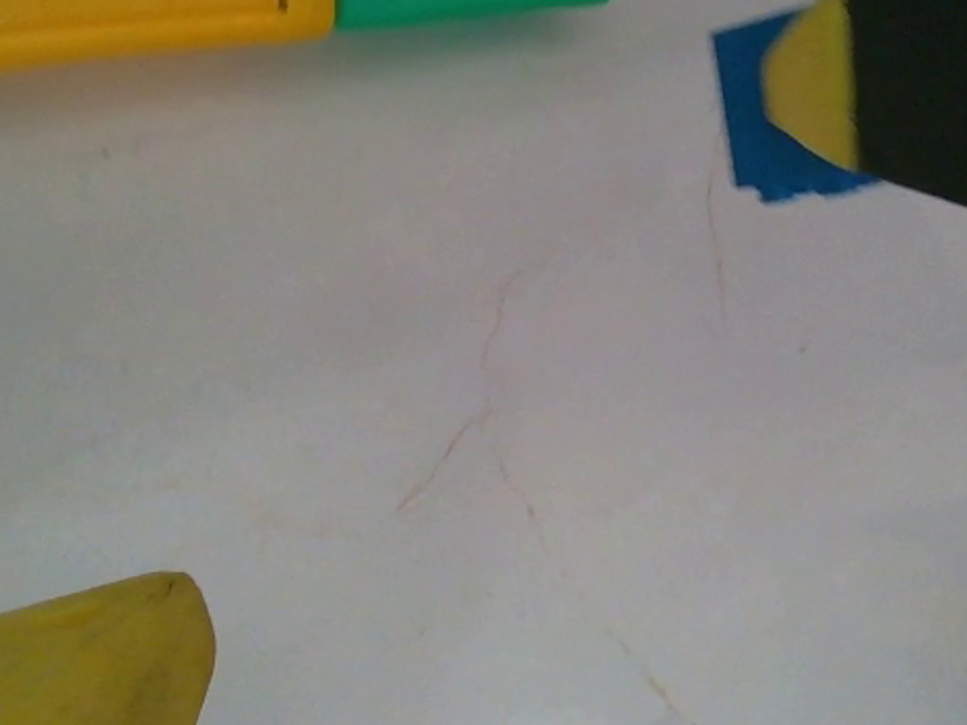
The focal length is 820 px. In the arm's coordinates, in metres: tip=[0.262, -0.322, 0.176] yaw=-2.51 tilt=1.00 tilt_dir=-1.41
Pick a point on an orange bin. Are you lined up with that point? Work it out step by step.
Orange bin: at (42, 1)
Where the gripper would land if lowered straight down: (276, 638)
Error right in the image ≈ -0.084 m
Error up in the image ≈ 0.139 m
Image right, in the arm's axes = (cos(yaw), sin(yaw)) = (cos(-2.51), sin(-2.51)) = (-0.807, -0.590)
Image up, in the arm's axes = (-sin(yaw), cos(yaw)) = (0.590, -0.807)
Move = error right × image right + error up × image up = -0.084 × (-0.807, -0.590) + 0.139 × (0.590, -0.807) = (0.150, -0.063) m
Target = tip + move = (0.262, -0.322) + (0.150, -0.063) = (0.412, -0.385) m
Length of the move = √(0.150² + (-0.063)²) = 0.163 m
Lined up (within 0.02 m)? 0.163 ≥ 0.02, so no
